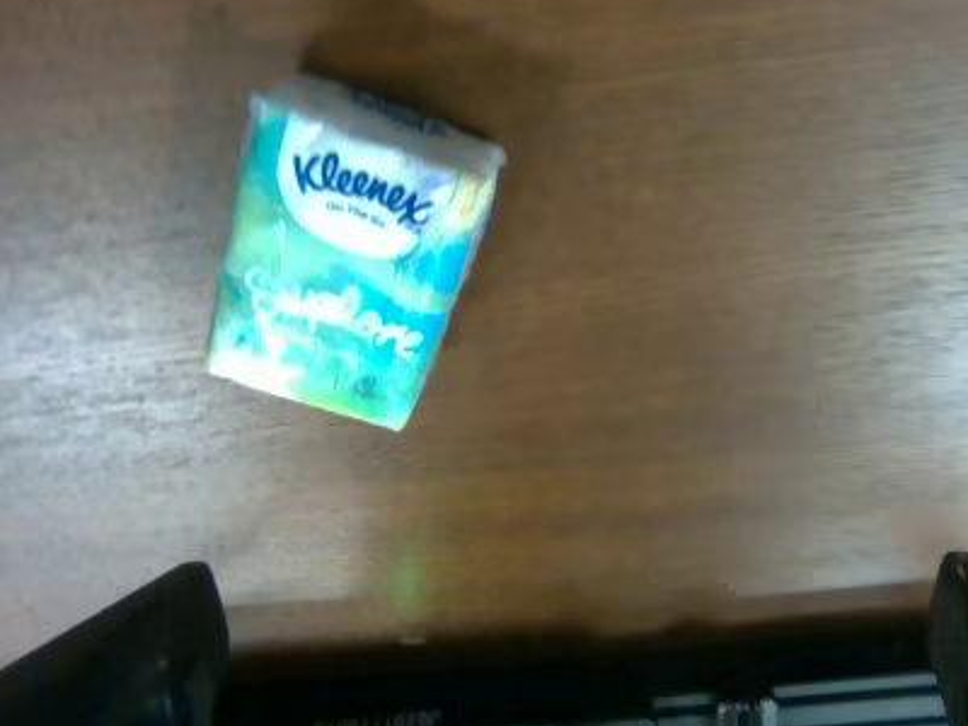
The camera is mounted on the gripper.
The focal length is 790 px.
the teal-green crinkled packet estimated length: 7.2 cm
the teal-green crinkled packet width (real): 5.0 cm
